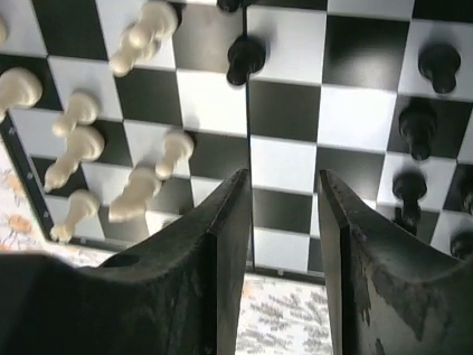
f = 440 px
Query: Quick check: fingertips to the small black pawn seen at (440, 58), along the approach axis, how far?
A. 9.8 inches
B. 1.6 inches
C. 5.4 inches
D. 3.0 inches
Result: B
Query: Is the small black pawn seen at (440, 58) positioned to the left or right of the gripper in this frame?
A. right
B. left
Result: A
